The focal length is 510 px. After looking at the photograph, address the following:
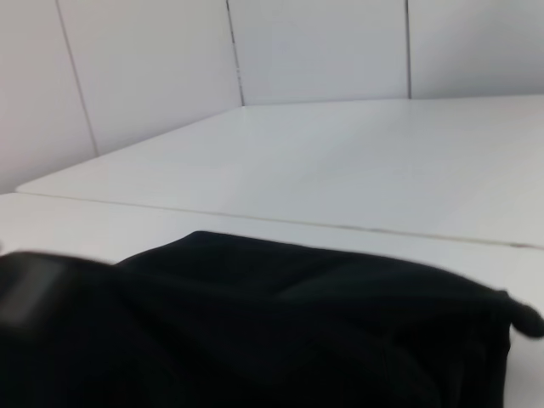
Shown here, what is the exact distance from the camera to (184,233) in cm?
50.2

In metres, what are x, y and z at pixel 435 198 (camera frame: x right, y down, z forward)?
(0.151, -0.006, 0.494)

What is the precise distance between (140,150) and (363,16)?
0.488m

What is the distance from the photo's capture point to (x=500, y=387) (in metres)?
0.254

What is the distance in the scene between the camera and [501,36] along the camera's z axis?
86.8 cm

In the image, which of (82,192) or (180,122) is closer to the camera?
(82,192)

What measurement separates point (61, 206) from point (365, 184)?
0.386 m

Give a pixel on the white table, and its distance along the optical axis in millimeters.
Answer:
(358, 162), 653 millimeters

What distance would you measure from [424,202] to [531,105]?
0.436m

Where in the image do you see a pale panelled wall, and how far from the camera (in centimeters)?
(144,60), 100.4 centimeters

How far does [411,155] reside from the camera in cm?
64.8

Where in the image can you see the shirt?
[280, 331]

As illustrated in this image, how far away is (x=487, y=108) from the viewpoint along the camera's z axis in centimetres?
83.2

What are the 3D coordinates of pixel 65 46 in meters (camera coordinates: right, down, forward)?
(-0.358, -0.268, 0.878)

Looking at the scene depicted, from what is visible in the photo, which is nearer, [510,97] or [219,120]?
[510,97]

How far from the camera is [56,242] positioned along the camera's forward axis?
0.533 m

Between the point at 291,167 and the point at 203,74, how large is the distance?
1.764 feet

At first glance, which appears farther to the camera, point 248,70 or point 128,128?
point 248,70

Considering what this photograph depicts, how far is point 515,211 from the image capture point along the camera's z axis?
43.9 cm

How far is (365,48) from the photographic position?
3.298ft
